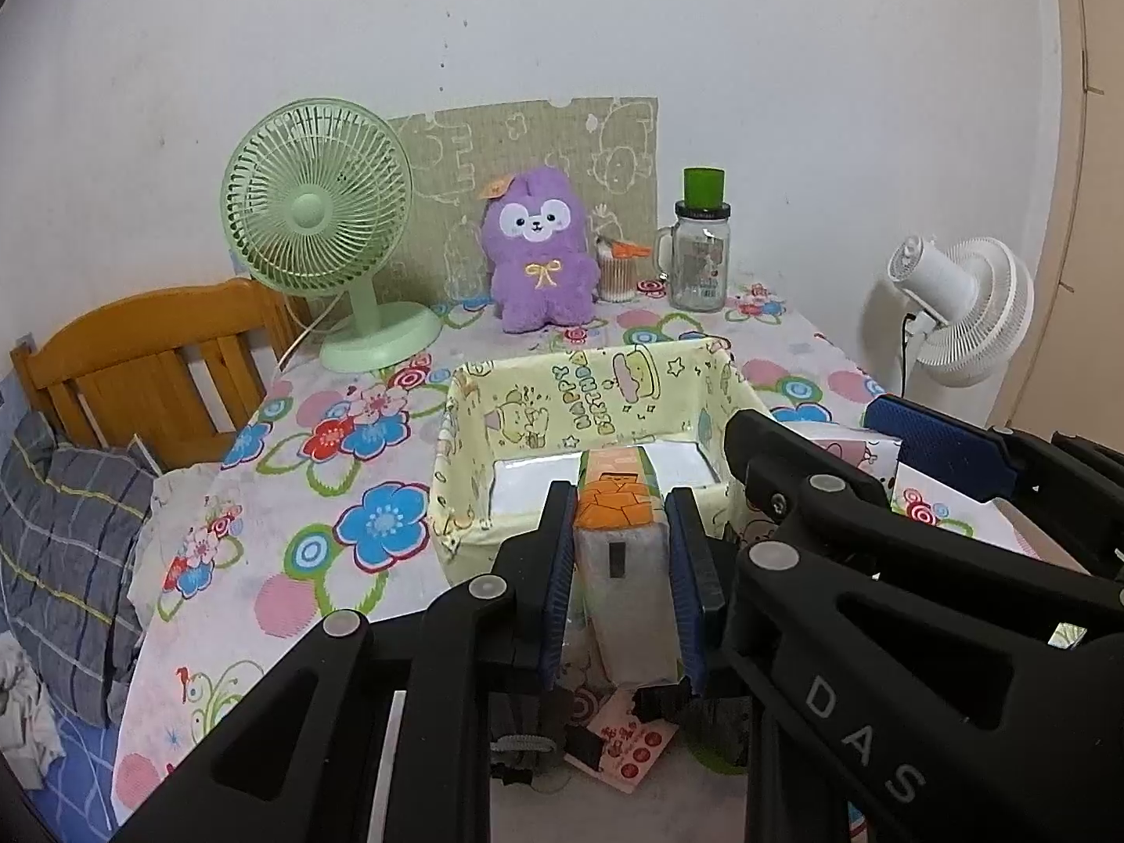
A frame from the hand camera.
### For a person standing opposite the camera and facing it, which side of the purple plush bunny is the white fan @ x=974, y=290 on from their point of view, left or right?
Left.

### If we cropped this photo down to only its right half, would the white fan @ x=974, y=290 still be in it?
Yes.

### If this scene were split into depth-ordered layers for compositing, would the layer for the green desk fan @ x=318, y=184 sit below the layer for the purple plush bunny?
No.

### If you moved straight from the lens to each object at the same pace, which trip, to the purple plush bunny or the green desk fan @ x=318, y=184, would be quicker?
The green desk fan.

### Held up as a printed transparency and seen from its reverse side, which side of the green desk fan @ x=318, y=184 would the purple plush bunny be on, right or left?
Left.

